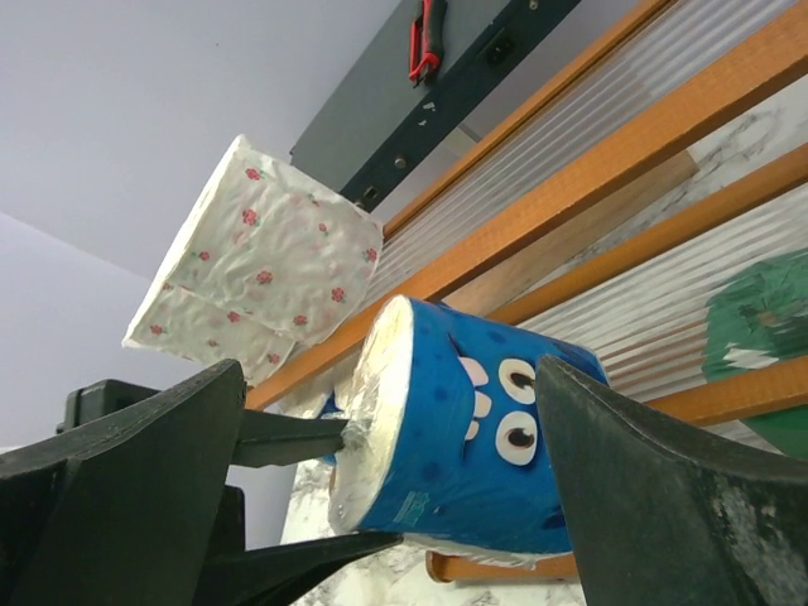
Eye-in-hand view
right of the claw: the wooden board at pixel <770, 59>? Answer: Yes.
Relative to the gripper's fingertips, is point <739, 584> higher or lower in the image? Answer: Lower.
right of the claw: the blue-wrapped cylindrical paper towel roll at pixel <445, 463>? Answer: Yes.
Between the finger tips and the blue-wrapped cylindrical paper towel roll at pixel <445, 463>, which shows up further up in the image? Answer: The finger tips.
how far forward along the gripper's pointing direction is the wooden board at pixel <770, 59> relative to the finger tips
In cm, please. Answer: 8
